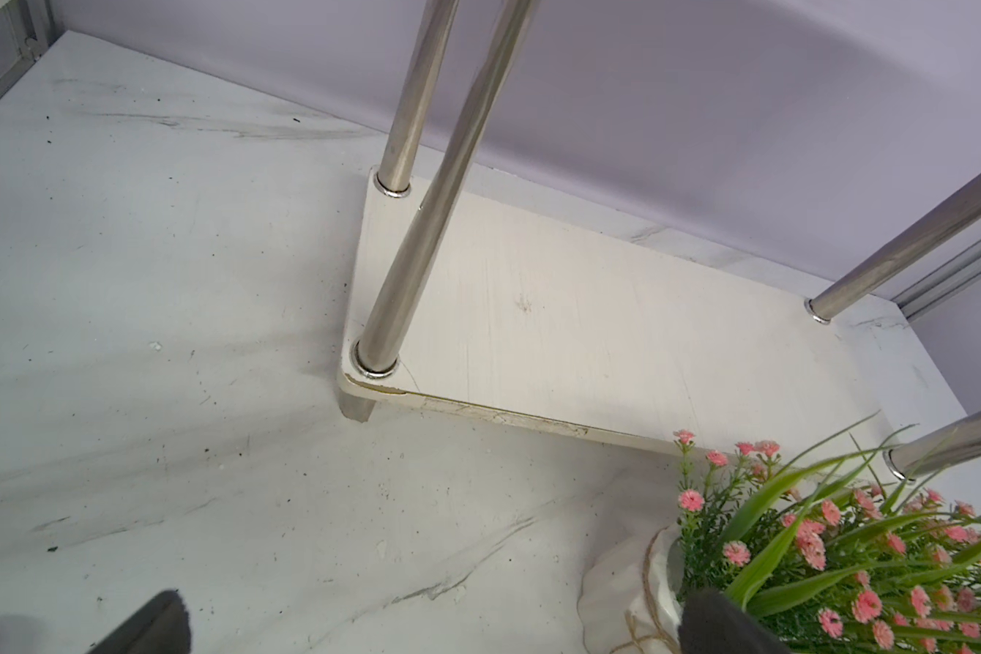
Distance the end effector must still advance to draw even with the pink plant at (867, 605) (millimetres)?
69 mm
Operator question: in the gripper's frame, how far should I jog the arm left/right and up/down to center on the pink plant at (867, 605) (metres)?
right by 0.170 m / down by 0.090 m
